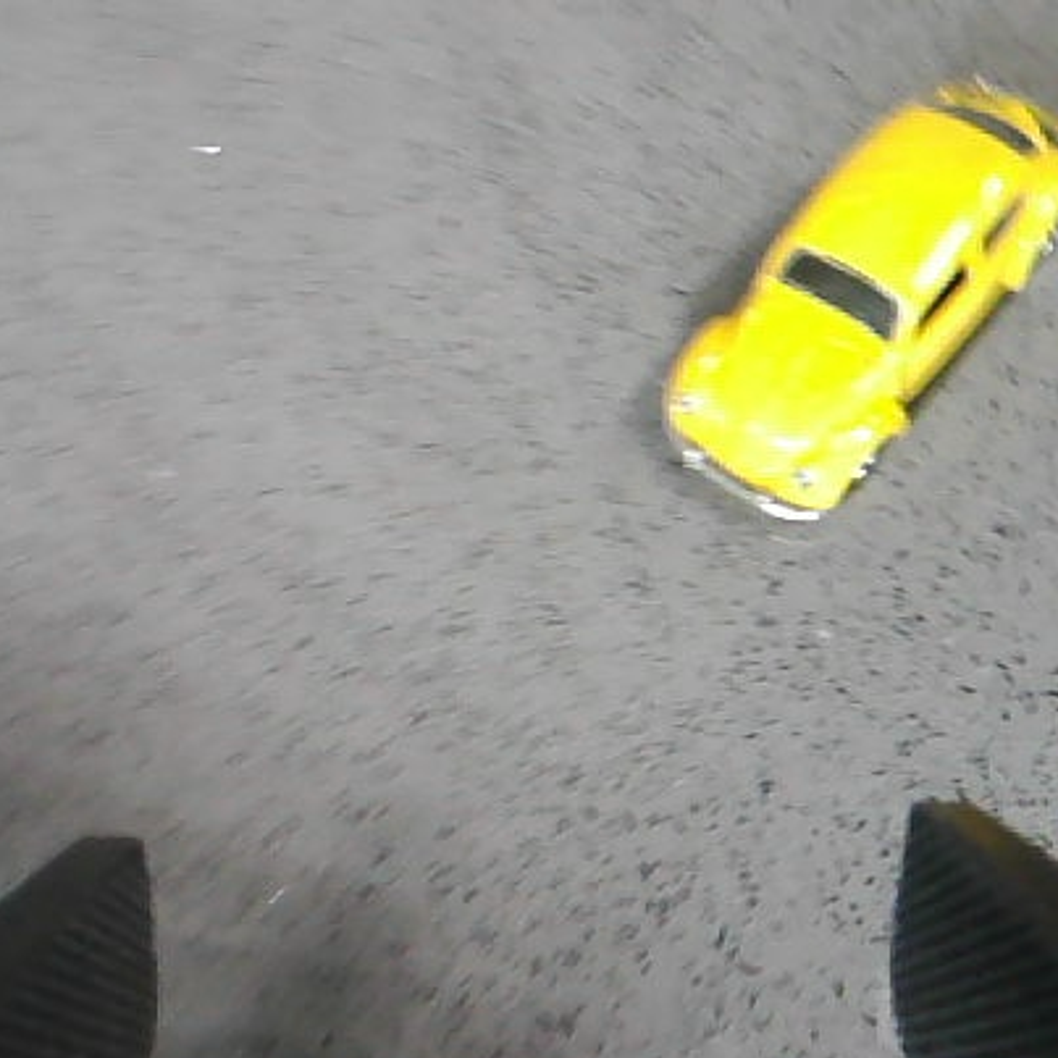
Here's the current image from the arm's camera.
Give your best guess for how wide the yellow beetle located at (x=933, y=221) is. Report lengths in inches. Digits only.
1.8

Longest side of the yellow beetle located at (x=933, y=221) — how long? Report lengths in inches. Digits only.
4.2

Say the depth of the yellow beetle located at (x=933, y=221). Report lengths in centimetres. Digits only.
27.3

